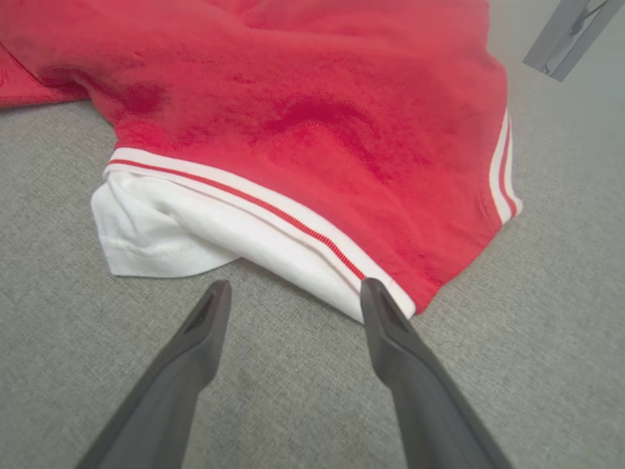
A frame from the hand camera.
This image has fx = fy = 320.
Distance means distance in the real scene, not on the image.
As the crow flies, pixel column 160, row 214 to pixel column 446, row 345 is 12 centimeters.
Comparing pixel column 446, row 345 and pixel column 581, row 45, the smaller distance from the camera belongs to pixel column 446, row 345.
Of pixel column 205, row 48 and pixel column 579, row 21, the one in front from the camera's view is pixel column 205, row 48.
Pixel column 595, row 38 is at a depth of 47 centimeters.
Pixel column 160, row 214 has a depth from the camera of 12 centimeters.
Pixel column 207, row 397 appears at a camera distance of 11 centimeters.
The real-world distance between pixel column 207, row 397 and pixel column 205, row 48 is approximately 14 centimeters.
